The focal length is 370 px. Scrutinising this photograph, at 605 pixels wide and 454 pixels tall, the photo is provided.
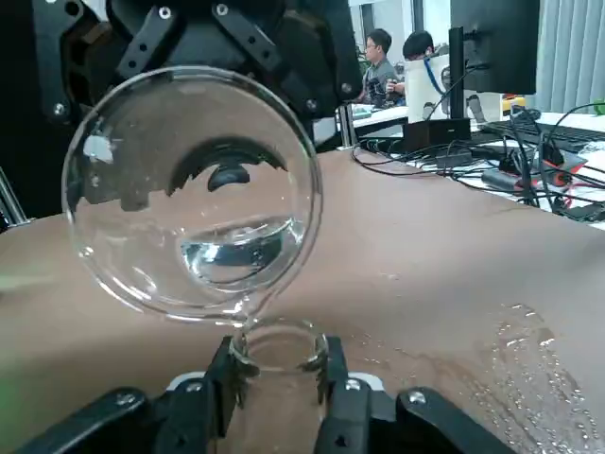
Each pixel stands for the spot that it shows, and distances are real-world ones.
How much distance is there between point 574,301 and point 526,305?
47 millimetres

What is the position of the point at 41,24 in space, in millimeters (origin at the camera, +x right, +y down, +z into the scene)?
(-139, -108, 193)

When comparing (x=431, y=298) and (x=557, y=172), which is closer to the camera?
(x=431, y=298)

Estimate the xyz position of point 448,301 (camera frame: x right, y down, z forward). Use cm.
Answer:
(16.5, 8.3, 41.6)

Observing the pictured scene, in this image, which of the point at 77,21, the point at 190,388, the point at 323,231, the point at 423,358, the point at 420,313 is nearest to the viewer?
the point at 190,388

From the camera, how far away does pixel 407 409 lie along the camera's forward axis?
0.326 ft

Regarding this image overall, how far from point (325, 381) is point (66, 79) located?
201 millimetres

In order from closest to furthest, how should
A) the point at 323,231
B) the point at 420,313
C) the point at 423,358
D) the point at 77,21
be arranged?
the point at 77,21 → the point at 423,358 → the point at 420,313 → the point at 323,231

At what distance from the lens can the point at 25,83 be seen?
3.481 ft

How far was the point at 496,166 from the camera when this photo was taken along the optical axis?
798 millimetres

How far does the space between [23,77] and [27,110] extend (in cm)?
9.2

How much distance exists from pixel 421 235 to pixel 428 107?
1.040 m

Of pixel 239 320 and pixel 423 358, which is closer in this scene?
pixel 239 320

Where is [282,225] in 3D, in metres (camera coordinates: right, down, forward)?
(-0.012, -0.002, 0.202)

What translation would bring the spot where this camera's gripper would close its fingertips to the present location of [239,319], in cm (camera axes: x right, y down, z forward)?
(-2.6, -0.6, 3.9)

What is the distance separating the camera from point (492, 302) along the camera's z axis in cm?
40.0

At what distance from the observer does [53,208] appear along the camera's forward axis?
3.930 ft

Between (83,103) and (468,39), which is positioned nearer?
(83,103)

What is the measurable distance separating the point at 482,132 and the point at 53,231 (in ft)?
4.386

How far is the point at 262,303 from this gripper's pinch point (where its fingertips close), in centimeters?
4.8

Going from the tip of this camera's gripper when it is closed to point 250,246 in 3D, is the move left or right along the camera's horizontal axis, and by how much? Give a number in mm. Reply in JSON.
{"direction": "left", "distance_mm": 20}

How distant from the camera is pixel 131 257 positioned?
0.199 metres

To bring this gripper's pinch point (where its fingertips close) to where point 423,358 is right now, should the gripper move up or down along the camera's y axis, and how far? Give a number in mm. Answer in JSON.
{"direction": "down", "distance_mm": 68}

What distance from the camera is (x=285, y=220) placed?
20.2 cm

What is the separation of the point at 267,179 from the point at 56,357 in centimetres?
42.1

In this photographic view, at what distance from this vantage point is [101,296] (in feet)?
1.916

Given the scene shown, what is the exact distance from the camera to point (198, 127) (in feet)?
0.654
